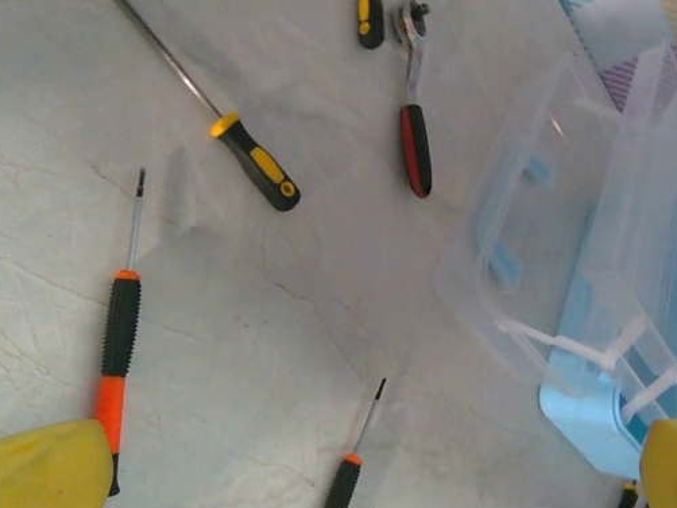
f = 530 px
<question>Check the distance from my fingertips to the orange-and-black screwdriver at pixel (344, 483). Reply in plain English.</question>
<answer>It's 23.0 centimetres.</answer>
<question>Is the round-headed metal ratchet at pixel (407, 18) positioned less than 70 centimetres from the arm's fingertips? Write 1 for yes and 0 for no.</question>
<answer>1</answer>
